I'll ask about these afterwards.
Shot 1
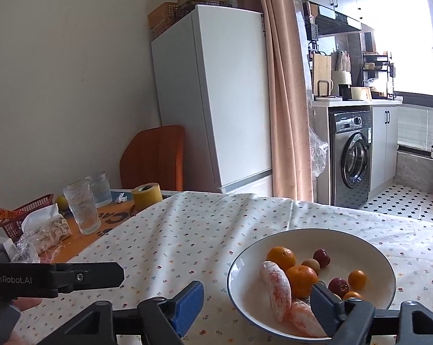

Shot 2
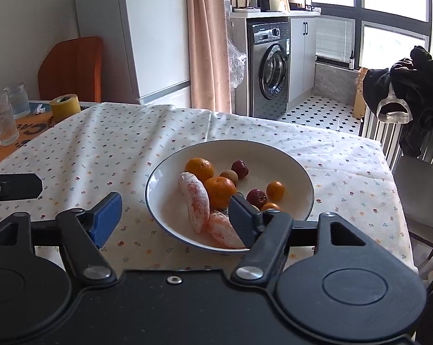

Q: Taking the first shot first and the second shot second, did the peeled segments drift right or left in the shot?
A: left
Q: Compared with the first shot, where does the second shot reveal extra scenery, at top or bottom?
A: bottom
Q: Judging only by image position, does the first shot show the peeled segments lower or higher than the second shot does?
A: lower
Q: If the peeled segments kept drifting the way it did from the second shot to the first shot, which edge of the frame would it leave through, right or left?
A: right
